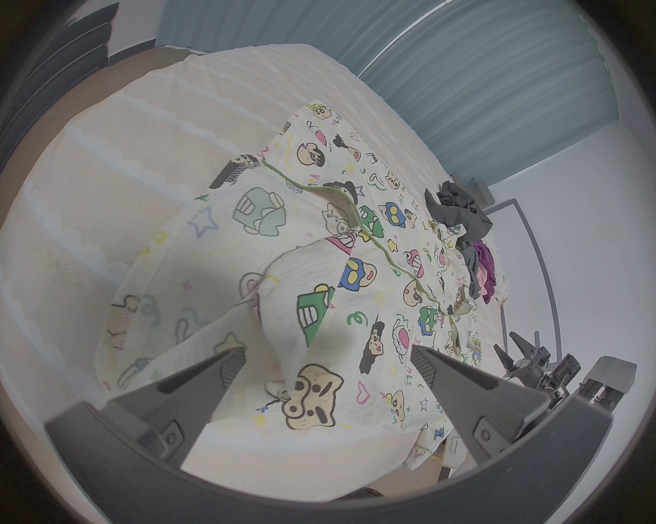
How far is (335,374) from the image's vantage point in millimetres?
120

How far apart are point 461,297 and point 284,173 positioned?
455mm

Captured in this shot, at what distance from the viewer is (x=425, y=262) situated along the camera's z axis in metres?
0.279

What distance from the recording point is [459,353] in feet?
0.916

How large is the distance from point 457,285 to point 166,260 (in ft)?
1.739

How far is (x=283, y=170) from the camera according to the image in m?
0.177

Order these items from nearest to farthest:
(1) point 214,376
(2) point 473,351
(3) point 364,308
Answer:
(1) point 214,376 < (3) point 364,308 < (2) point 473,351

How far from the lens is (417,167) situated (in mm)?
531

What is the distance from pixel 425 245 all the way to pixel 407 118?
1354 millimetres

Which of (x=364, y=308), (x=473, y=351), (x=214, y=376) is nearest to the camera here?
(x=214, y=376)

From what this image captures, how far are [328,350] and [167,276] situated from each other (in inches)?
4.98

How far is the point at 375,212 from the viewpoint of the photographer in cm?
23.8

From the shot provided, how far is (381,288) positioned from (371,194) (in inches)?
5.86

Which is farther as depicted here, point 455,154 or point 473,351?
point 455,154

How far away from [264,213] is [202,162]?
8.2cm

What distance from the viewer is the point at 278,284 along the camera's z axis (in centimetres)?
11.6

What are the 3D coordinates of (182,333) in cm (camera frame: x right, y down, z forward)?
(-9.0, 4.5, 8.6)

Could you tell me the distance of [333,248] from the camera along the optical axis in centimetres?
15.4

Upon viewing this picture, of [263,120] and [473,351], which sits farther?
[473,351]

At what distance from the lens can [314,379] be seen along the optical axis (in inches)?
4.62

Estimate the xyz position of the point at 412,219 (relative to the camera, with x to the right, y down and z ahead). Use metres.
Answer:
(0.172, -0.084, 0.332)

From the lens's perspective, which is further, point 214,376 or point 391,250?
point 391,250

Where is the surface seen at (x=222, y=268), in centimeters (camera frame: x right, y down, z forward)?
(-7.4, 0.5, 11.4)
